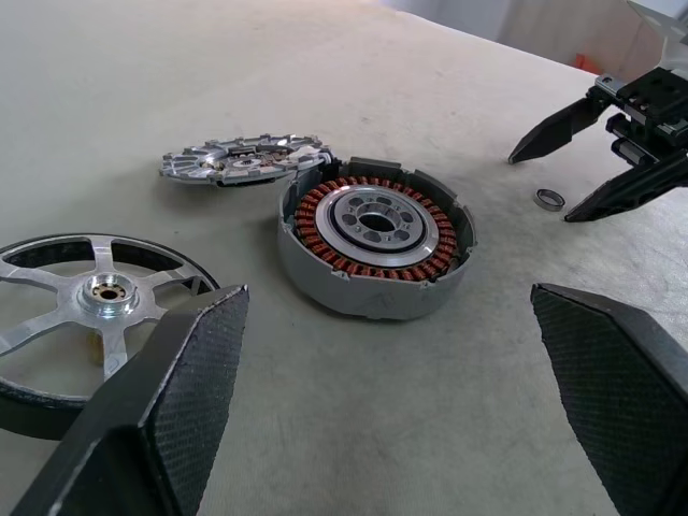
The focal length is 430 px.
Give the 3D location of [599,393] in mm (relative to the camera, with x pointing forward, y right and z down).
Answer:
(75, 46, 24)

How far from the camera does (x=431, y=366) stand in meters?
0.177

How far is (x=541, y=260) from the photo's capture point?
0.782 ft

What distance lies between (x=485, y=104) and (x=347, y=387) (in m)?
0.330

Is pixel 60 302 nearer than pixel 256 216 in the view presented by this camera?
Yes

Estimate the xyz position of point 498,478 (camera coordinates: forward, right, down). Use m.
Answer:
(0.146, 0.054, 0.076)

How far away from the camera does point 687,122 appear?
24.3cm

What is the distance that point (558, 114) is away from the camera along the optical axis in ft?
0.997

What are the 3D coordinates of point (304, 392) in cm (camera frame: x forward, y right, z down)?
(16.1, -1.5, 5.1)

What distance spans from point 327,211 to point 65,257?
11.1 cm

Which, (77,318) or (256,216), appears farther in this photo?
(256,216)

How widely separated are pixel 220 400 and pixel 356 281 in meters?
0.097

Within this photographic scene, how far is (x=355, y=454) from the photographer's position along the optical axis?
0.147 metres

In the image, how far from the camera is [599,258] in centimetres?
24.7

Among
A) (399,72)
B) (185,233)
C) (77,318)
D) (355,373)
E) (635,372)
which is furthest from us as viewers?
(399,72)

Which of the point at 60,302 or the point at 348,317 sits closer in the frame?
the point at 60,302

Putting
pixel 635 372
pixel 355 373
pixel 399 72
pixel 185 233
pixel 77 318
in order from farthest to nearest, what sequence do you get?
pixel 399 72 → pixel 185 233 → pixel 355 373 → pixel 77 318 → pixel 635 372

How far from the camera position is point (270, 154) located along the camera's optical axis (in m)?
0.247

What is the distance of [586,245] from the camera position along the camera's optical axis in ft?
0.833

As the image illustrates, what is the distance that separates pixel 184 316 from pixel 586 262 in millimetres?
237

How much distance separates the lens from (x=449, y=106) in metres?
0.381

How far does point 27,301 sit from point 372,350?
140mm
